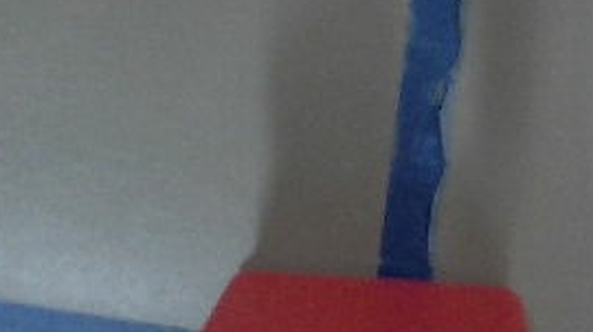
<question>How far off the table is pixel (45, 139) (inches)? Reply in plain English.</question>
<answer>It's 0.0 inches up.</answer>
